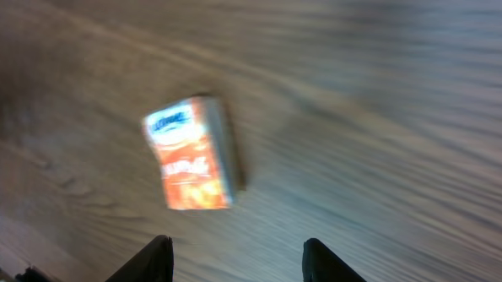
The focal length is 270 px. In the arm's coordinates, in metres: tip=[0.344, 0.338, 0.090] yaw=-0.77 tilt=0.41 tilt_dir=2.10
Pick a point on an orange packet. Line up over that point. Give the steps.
Orange packet: pixel (181, 134)
Where the gripper would land: (300, 161)
Gap right in the image: about -0.071 m
Gap up in the image: about 0.017 m
Image right, in the arm's axes = (cos(yaw), sin(yaw)) = (cos(-0.77), sin(-0.77)) = (0.718, -0.696)
Image up, in the arm's axes = (-sin(yaw), cos(yaw)) = (0.696, 0.718)
Move = gap right * image right + gap up * image up = -0.071 * (0.718, -0.696) + 0.017 * (0.696, 0.718) = (-0.039, 0.062) m
New position = tip + move = (0.344, 0.338) + (-0.039, 0.062) = (0.305, 0.400) m
Distance to move = sqrt((-0.039)^2 + 0.062^2) = 0.073 m
Lined up before the move (within 0.02 m)? 0.073 >= 0.02, so no
